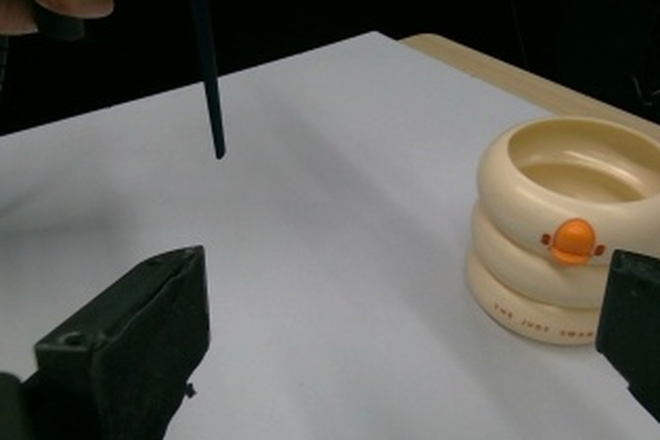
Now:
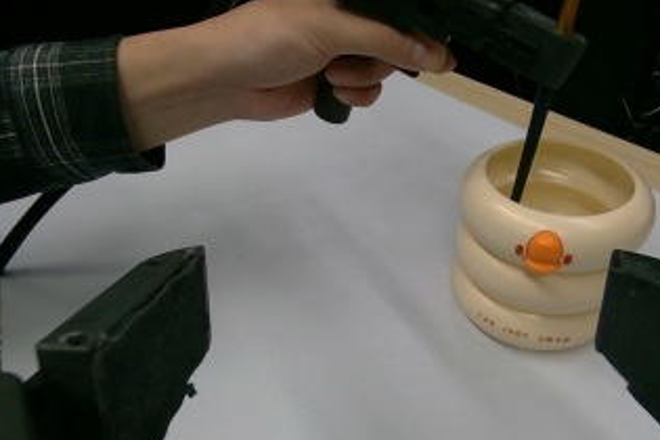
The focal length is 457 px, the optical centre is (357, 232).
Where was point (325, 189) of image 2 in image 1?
[329, 168]
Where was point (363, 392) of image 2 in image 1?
[370, 388]
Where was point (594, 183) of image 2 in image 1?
[622, 165]
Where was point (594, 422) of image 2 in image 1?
[618, 423]
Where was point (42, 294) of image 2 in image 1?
[31, 278]
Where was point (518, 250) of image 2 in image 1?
[544, 239]
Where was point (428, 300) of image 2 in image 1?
[439, 289]
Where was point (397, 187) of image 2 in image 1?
[405, 167]
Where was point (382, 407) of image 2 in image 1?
[391, 404]
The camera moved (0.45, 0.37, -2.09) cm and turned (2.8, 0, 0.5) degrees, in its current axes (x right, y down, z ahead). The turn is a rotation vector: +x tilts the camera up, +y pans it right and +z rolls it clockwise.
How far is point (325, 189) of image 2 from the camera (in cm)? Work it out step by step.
Match in image 1: (329, 168)
Lens distortion: small
Without the rotation = (329, 168) rotated by (-2.8, 0, -0.5) degrees = (329, 191)
Disparity in x = 329 - 325 = 4 px, too small to triangulate
Estimated depth: about 42.8 cm
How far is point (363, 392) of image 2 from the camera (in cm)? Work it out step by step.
Match in image 1: (370, 388)
Lens distortion: small
Without the rotation = (370, 388) rotated by (-2.8, 0, -0.5) degrees = (372, 413)
Disparity in y = 413 - 392 = 21 px
Pixels from centre = 413 - 232 = 181 px
Depth = (focal length * move down - pixels from centre * move ahead) / disparity = (457 * 0.37 - 181 * (-2.09)) / 21 = (169.09 - (-378.29)) / 21 = 547.38 / 21 = 26.1 cm
